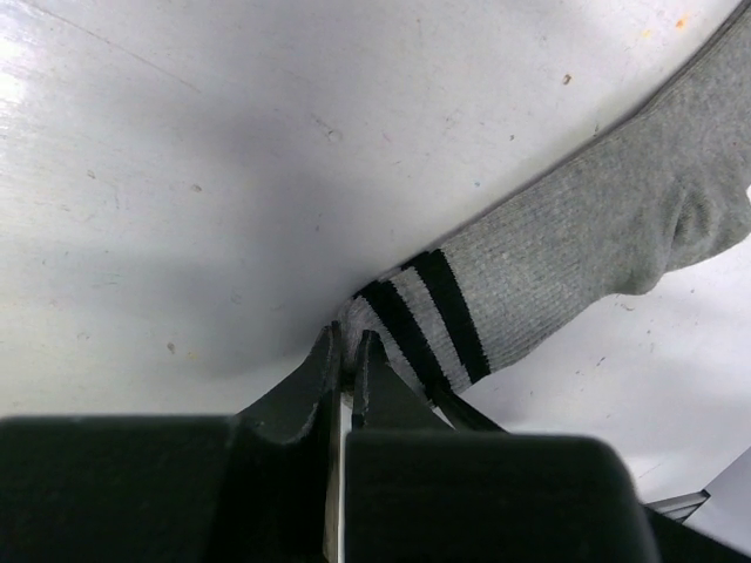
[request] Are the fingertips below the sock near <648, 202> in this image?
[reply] Yes.
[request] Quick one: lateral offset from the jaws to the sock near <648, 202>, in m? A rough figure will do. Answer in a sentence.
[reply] The lateral move that lines the hand up with the sock near <648, 202> is 0.11 metres to the right.
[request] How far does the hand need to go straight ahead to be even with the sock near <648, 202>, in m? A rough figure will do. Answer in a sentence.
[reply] Measured along the approach axis, the fingertips are short of the sock near <648, 202> by 0.06 metres.
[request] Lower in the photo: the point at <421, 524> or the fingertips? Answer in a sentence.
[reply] In the photo, the point at <421, 524> appears lower than the fingertips.
